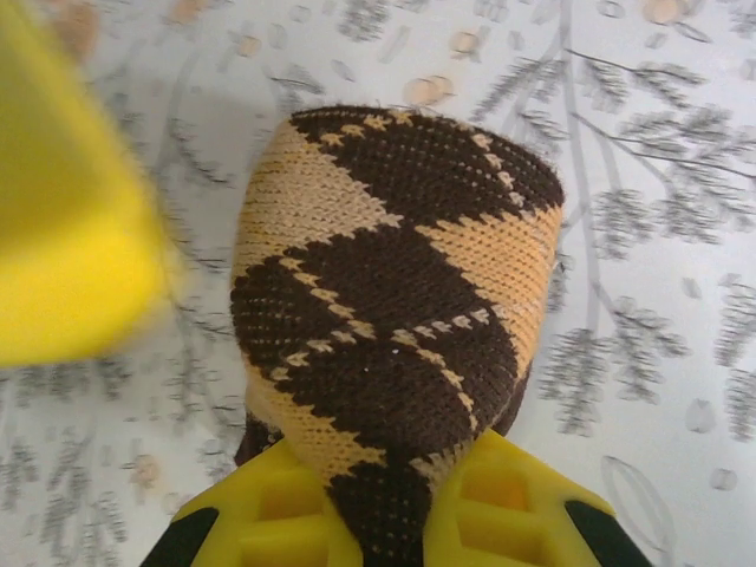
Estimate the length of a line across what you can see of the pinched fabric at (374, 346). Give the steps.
True span ≈ 5.8 cm
Edges: (341, 515), (421, 116)
Span in pixels = √((421 - 341)² + (515 - 116)²) = 407 px
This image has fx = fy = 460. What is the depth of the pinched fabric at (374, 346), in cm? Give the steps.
Depth = focal length × true span / span in pixels = 460 × 5.8 / 407 = 6.6 cm
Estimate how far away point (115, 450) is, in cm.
14.9
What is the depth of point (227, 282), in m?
0.150
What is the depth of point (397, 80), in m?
0.146
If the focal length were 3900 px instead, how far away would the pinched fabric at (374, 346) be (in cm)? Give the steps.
Depth = focal length × true span / span in pixels = 3900 × 5.8 / 407 = 55.6 cm
